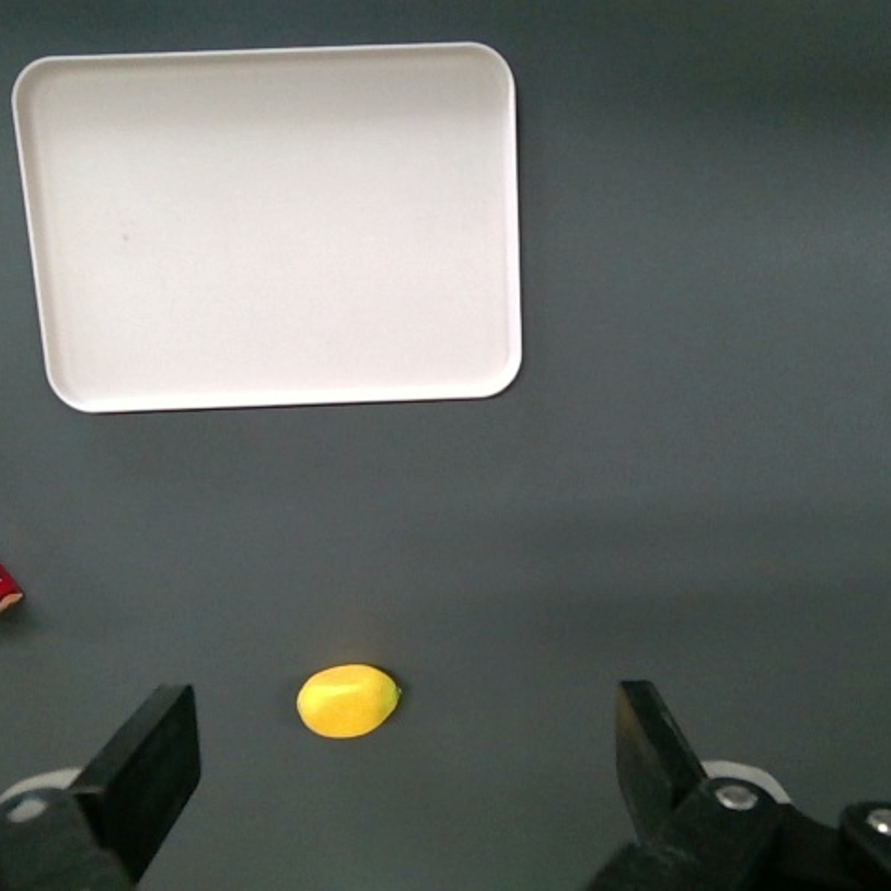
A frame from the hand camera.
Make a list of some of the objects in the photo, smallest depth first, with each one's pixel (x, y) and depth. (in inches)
white rectangular tray: [310, 225], 22.1 in
yellow lemon: [336, 702], 23.2 in

